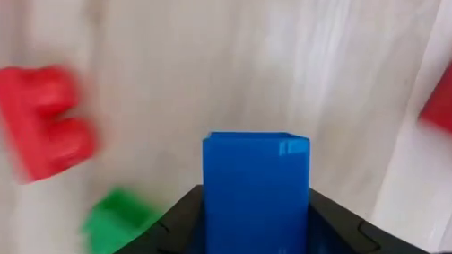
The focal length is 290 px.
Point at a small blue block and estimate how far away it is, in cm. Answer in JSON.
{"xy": [256, 162], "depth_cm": 8.4}
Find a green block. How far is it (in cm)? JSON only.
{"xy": [120, 218], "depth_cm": 16.9}
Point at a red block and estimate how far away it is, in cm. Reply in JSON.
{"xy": [51, 140], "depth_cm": 16.1}
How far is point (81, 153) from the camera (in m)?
0.169
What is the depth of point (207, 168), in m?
0.084
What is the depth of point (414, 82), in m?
0.165
